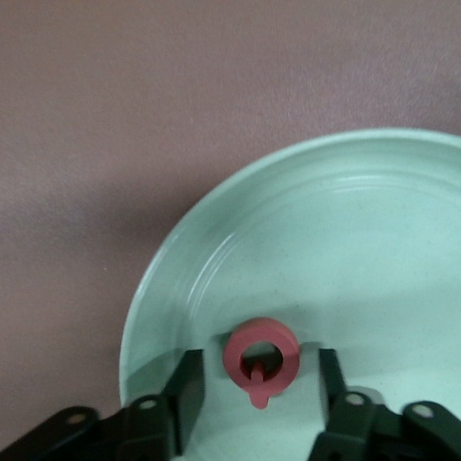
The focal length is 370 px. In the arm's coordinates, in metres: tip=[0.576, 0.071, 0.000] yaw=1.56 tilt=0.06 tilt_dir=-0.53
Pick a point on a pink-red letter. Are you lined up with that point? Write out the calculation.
Pink-red letter: at (258, 358)
Where the gripper would land: (260, 367)
Gap right in the image: about 0.000 m
Gap up in the image: about 0.003 m
Image right, in the arm's axes = (cos(yaw), sin(yaw)) = (cos(1.56), sin(1.56)) = (0.011, 1.000)
Image up, in the arm's axes = (-sin(yaw), cos(yaw)) = (-1.000, 0.011)
Move = gap right * image right + gap up * image up = 0.000 * (0.011, 1.000) + 0.003 * (-1.000, 0.011) = (-0.003, 0.000) m
Target = tip + move = (0.576, 0.071) + (-0.003, 0.000) = (0.573, 0.071) m
Length of the move = sqrt((-0.003)^2 + 0.000^2) = 0.003 m
Lined up (within 0.02 m)? 0.003 < 0.02, so yes
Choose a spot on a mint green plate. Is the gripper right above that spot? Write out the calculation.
Mint green plate: at (435, 289)
Where the gripper would land: (260, 367)
Gap right in the image: about 0.076 m
Gap up in the image: about 0.035 m
Image right, in the arm's axes = (cos(yaw), sin(yaw)) = (cos(1.56), sin(1.56)) = (0.011, 1.000)
Image up, in the arm's axes = (-sin(yaw), cos(yaw)) = (-1.000, 0.011)
Move = gap right * image right + gap up * image up = 0.076 * (0.011, 1.000) + 0.035 * (-1.000, 0.011) = (-0.034, 0.076) m
Target = tip + move = (0.576, 0.071) + (-0.034, 0.076) = (0.542, 0.147) m
Length of the move = sqrt((-0.034)^2 + 0.076^2) = 0.083 m
Lined up (within 0.02 m)? 0.083 >= 0.02, so no
